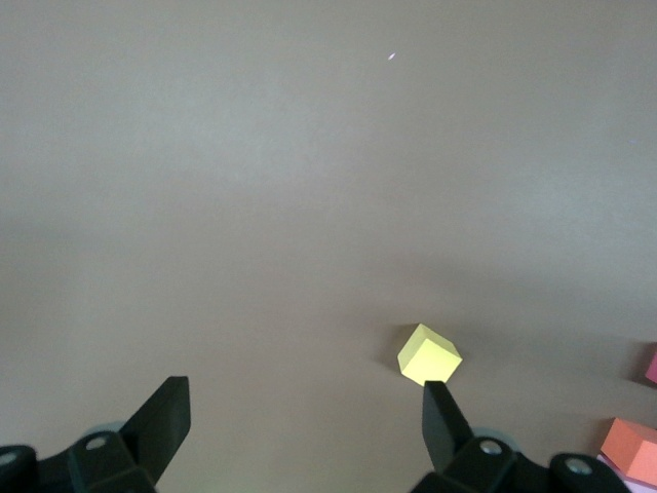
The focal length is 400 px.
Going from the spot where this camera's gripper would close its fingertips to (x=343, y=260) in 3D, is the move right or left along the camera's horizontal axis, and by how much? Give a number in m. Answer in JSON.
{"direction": "right", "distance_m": 0.028}

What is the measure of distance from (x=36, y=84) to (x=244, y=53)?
0.32m

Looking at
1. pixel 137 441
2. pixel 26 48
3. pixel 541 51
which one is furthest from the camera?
pixel 26 48

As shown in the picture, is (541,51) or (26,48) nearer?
(541,51)

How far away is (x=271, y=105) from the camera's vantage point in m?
0.57

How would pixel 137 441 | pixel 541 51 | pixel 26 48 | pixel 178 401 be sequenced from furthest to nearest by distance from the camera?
1. pixel 26 48
2. pixel 541 51
3. pixel 178 401
4. pixel 137 441

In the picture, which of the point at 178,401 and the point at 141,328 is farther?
the point at 141,328

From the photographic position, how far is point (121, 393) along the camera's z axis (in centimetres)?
65.4

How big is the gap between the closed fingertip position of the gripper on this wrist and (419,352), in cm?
41.8

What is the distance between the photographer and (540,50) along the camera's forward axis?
0.54 m

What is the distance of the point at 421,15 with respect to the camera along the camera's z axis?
0.54 meters

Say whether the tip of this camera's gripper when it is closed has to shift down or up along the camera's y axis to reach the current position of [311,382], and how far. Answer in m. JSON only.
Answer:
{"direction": "down", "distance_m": 0.147}

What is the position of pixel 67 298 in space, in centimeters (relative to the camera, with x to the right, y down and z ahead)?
(-42.6, 7.6, 63.5)

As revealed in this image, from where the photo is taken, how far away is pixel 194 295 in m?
0.62

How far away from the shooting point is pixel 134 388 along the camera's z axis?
652 millimetres

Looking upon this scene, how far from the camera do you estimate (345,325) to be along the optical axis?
616 millimetres

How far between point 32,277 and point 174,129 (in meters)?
0.34

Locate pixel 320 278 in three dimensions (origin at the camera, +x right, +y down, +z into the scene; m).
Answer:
(-0.017, 0.042, 0.607)

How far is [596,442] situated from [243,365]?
57.1 centimetres

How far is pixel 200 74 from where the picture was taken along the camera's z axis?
22.52 inches

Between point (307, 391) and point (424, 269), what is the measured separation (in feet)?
0.88

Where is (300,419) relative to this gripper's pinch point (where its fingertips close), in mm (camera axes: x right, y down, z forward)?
(-41, 211, 479)

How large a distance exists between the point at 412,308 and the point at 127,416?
1.651 feet

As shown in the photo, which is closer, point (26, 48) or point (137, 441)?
point (137, 441)

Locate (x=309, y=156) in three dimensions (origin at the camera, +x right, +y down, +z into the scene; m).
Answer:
(-0.032, -0.138, 0.581)

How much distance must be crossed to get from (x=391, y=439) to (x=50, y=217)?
644 mm

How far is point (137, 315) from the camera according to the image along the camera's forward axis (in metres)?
0.63
